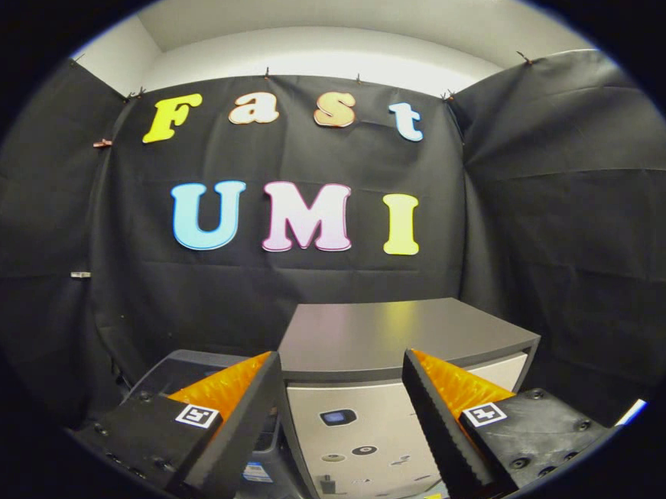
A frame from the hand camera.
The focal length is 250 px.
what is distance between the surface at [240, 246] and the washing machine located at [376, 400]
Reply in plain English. Roughly 82.6 cm in a straight line.
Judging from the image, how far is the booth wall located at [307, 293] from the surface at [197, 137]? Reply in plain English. 93.8 cm or so.
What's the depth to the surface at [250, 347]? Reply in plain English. About 90.5 cm.
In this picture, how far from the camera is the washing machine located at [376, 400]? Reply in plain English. About 25.4 cm.
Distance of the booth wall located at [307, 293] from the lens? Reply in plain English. Approximately 97.3 cm.
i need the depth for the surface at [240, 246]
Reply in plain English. Approximately 93.2 cm.
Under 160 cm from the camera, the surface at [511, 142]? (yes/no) Yes.
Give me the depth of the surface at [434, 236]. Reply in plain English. It's roughly 107.6 cm from the lens.
